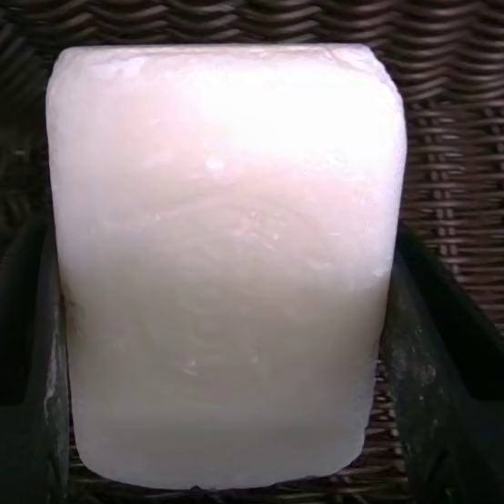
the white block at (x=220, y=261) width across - 0.06 metres
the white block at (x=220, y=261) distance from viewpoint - 0.10 metres
